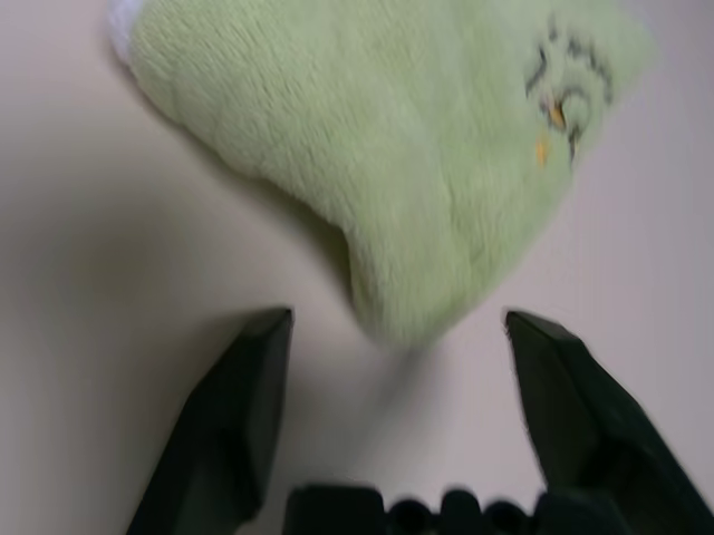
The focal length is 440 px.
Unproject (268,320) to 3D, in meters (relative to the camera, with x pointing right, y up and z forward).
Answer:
(-0.022, -0.011, 0.110)

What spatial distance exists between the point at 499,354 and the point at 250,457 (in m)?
0.120

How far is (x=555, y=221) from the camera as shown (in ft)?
0.690

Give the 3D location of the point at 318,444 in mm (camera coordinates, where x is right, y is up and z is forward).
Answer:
(-10, -48, 124)

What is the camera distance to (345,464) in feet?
0.418

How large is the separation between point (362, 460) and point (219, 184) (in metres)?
0.089

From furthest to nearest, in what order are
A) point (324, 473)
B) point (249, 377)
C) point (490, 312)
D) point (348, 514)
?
point (490, 312) > point (324, 473) > point (249, 377) > point (348, 514)

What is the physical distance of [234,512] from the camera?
0.278 feet

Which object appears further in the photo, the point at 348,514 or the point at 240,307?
the point at 240,307

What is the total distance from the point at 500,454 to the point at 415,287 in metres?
0.077

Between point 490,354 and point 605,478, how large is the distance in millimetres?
92

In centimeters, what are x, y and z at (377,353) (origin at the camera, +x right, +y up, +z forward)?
(0.7, -2.5, 14.0)

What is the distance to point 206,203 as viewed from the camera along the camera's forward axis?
0.115 meters

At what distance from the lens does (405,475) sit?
13.8cm

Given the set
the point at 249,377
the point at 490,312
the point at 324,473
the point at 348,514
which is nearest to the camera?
the point at 348,514

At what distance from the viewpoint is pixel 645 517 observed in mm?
71

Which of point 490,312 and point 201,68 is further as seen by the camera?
point 490,312

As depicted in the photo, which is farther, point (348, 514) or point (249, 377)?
point (249, 377)

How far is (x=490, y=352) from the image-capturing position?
170 mm

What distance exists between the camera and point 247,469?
0.083 metres

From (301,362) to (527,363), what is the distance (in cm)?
6.1

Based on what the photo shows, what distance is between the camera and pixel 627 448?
74 millimetres

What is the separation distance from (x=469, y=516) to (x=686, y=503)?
3.2 centimetres
